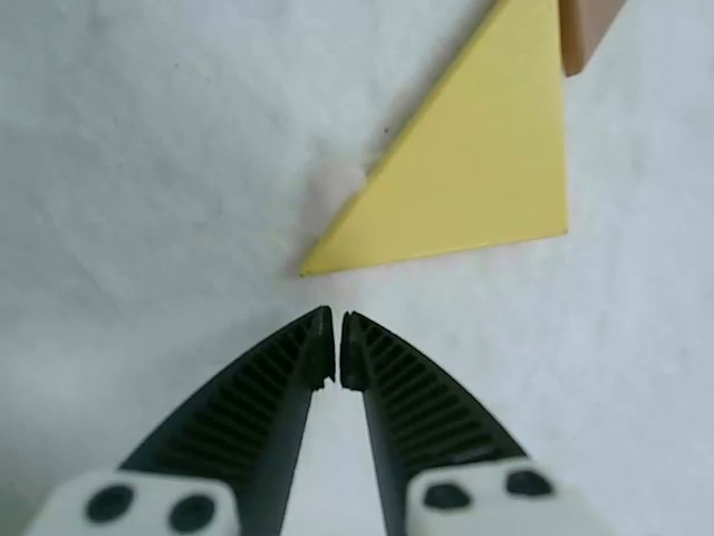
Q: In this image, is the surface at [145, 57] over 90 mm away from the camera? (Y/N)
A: Y
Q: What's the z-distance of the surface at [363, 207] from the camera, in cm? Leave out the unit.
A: 13.6
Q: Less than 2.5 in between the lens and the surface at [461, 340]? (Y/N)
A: N
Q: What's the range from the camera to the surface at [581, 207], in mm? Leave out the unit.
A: 151
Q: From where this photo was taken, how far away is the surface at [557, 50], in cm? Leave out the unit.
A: 13.5
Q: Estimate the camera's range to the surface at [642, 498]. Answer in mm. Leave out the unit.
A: 170
